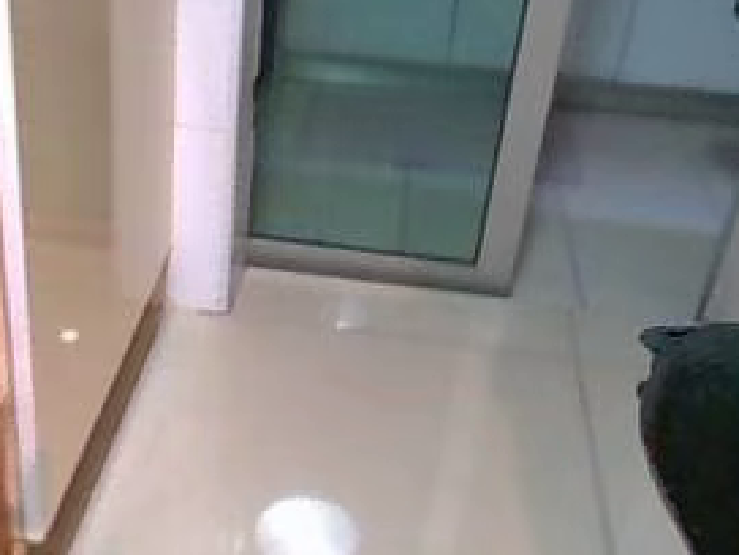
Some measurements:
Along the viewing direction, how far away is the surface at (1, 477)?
About 35.4 inches.
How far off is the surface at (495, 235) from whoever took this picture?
59.9 inches or so.
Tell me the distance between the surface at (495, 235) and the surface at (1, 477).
Looks like 32.0 inches.
